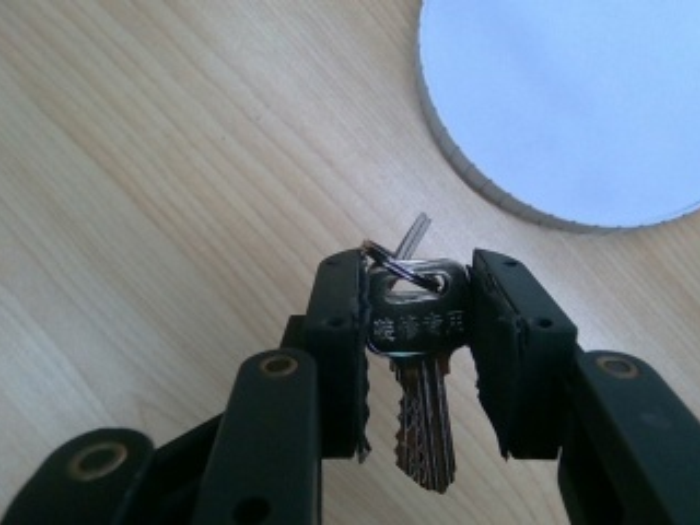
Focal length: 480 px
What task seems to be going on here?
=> Picking up or moving a key
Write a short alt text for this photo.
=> A black gripper holds a metal key on a ring above a light wooden surface, near a round pale blue object.
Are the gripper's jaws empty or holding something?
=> They are closed around the head of a metal key.
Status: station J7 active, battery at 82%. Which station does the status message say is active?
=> Station J7
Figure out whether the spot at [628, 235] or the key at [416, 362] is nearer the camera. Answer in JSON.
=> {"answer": "key at [416, 362]"}
